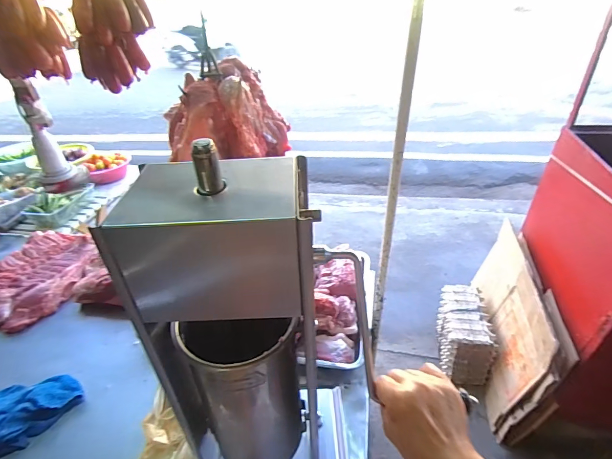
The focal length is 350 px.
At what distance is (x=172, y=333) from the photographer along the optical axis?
1.394 feet

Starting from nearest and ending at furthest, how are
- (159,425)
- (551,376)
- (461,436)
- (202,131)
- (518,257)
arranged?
(461,436)
(202,131)
(159,425)
(551,376)
(518,257)

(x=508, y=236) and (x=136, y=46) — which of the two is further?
(x=508, y=236)

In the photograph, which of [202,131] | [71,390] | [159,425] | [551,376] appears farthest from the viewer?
[551,376]

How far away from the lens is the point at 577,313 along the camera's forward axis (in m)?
1.123

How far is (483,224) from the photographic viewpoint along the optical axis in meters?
2.336

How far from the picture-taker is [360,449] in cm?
71.2

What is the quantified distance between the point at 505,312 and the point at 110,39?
1.535 m

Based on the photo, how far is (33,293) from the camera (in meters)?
1.005

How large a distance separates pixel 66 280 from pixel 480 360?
1.521 metres

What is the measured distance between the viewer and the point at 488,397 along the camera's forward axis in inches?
57.46

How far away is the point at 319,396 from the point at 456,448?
16.81 inches

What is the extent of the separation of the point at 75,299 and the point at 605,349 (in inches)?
67.51

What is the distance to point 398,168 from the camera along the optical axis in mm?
637

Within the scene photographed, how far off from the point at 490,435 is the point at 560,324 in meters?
0.552

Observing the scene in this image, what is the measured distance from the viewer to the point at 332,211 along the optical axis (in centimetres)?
260.3

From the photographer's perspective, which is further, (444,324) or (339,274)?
(444,324)

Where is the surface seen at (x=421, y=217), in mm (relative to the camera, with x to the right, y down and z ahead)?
(785, -90, 2393)

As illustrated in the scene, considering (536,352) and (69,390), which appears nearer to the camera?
(69,390)

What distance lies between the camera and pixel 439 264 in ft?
6.760

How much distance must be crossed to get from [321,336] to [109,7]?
2.602ft

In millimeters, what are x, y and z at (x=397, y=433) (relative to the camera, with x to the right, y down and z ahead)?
(95, 212, 384)

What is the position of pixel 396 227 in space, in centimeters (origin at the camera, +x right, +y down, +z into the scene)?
(57.7, -1.9, 224.9)
